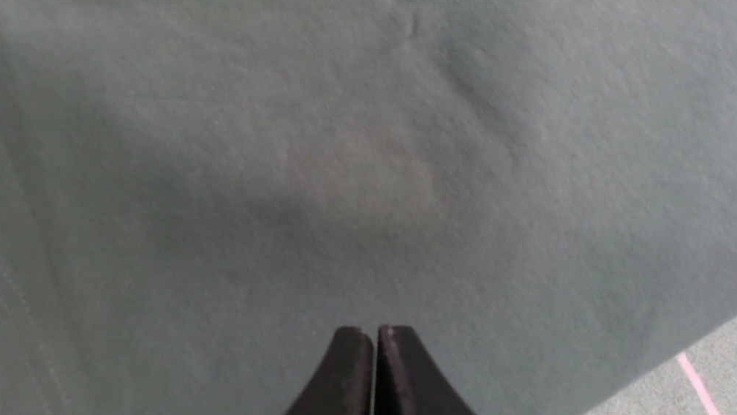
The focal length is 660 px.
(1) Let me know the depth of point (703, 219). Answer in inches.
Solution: 7.5
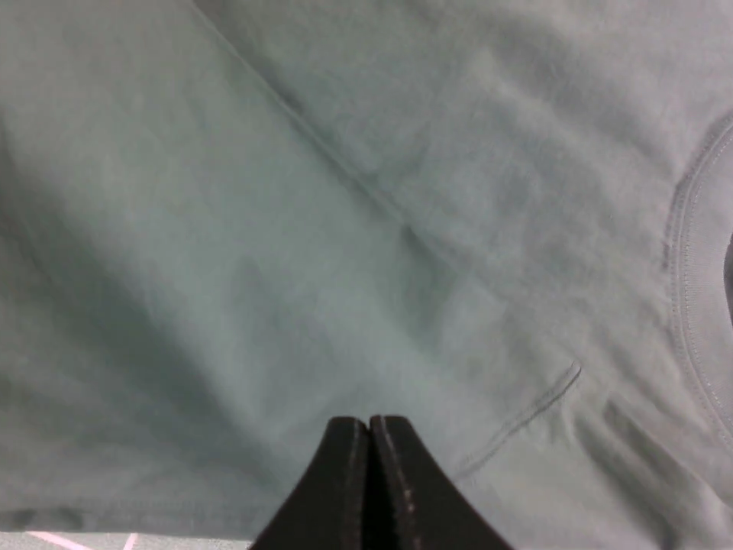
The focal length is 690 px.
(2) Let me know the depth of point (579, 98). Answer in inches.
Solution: 11.5
